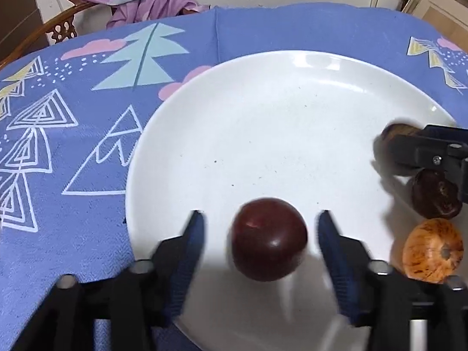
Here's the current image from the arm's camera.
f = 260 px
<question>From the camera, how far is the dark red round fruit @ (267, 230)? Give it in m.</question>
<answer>0.108 meters</answer>
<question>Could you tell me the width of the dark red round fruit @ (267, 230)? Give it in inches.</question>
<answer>1.3 inches</answer>
